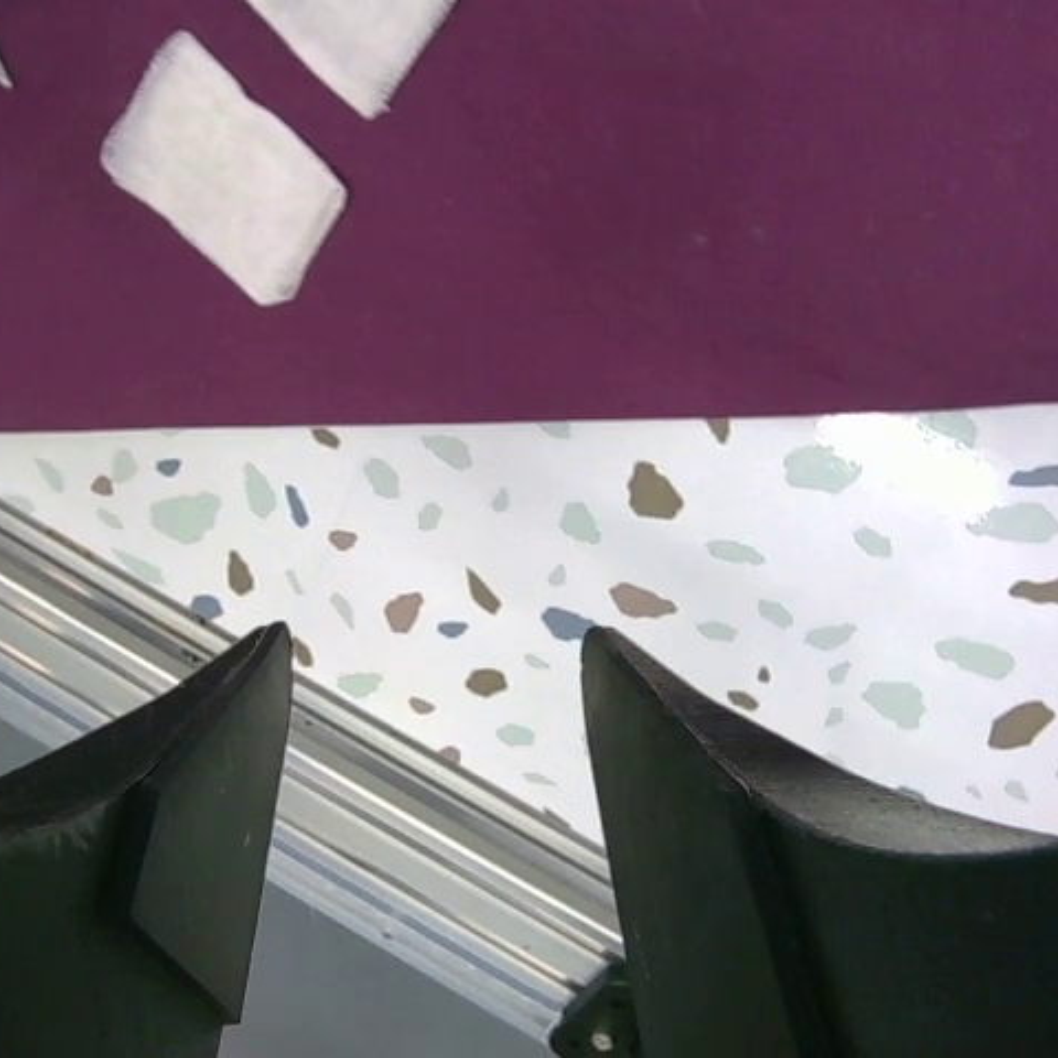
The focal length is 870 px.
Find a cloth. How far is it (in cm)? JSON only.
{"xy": [629, 210], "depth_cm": 22.2}
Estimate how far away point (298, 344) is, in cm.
27.2
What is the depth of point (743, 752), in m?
0.091
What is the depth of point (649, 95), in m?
0.208
